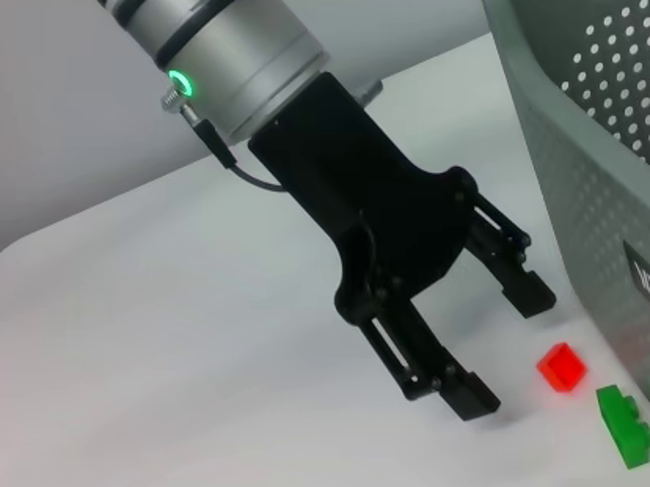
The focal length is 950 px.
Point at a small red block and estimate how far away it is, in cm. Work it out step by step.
Position in the image: (561, 366)
Edge pixels: (549, 382), (576, 355)
Size in pixels = √((576 − 549)² + (382 − 355)²) = 38 px
Actual size ≈ 1.8 cm
Depth = focal length × actual size ÷ size in pixels = 950 × 1.8 ÷ 38 = 45.0 cm
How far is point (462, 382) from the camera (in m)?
0.400
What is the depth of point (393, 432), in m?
0.447
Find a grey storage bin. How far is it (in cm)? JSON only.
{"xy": [638, 73], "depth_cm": 47.4}
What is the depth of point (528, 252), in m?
0.524
